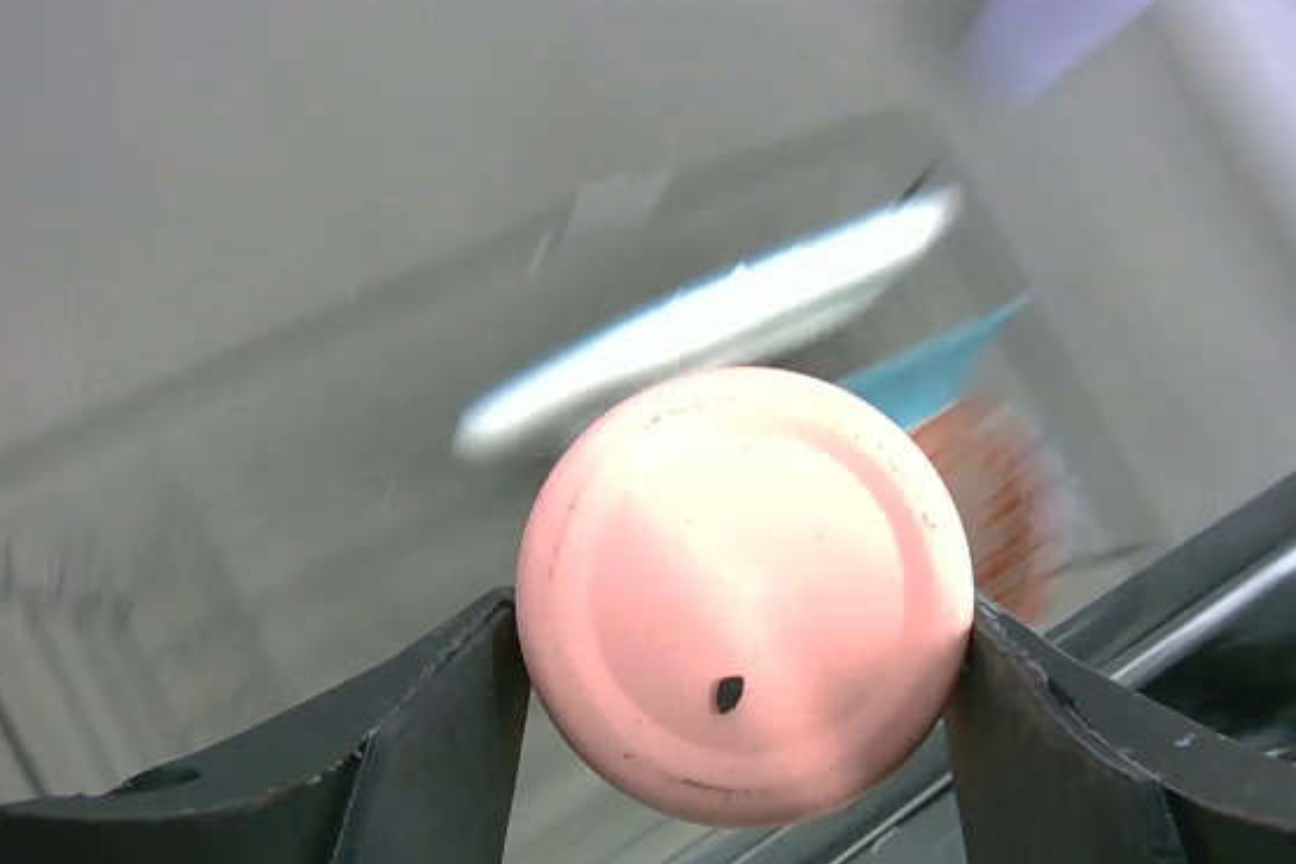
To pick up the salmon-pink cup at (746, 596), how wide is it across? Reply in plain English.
2.4 in or so.
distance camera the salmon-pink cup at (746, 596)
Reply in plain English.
Its depth is about 4.7 in.
